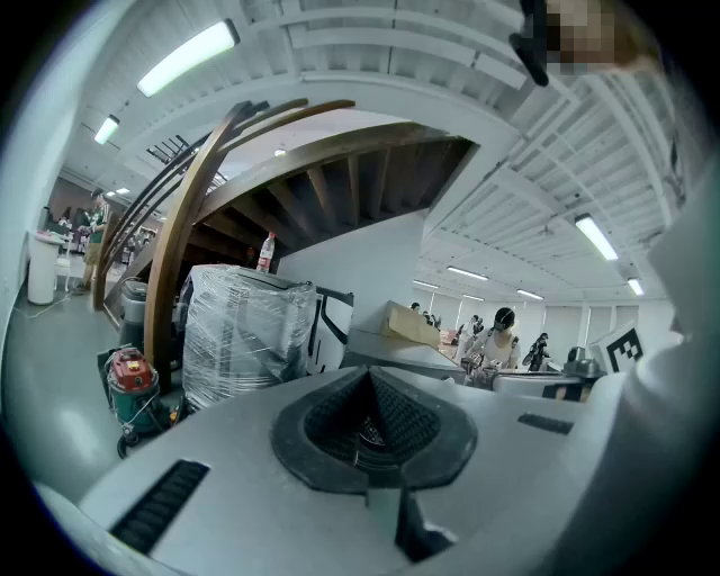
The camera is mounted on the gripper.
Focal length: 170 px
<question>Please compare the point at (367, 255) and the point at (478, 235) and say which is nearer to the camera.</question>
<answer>The point at (367, 255)</answer>
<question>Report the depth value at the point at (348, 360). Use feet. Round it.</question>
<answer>~2 feet</answer>
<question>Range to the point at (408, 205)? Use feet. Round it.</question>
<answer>~7 feet</answer>
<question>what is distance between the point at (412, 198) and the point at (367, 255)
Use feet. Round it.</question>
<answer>~3 feet</answer>
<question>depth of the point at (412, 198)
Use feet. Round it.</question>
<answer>~6 feet</answer>
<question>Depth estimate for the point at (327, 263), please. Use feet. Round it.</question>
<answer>~7 feet</answer>
